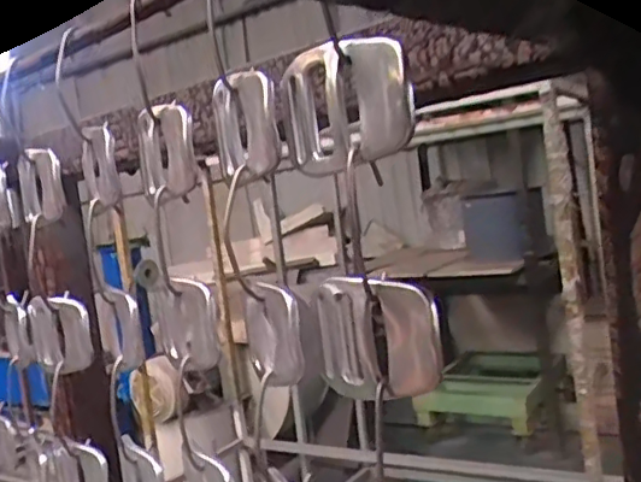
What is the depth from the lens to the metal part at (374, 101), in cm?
15.4
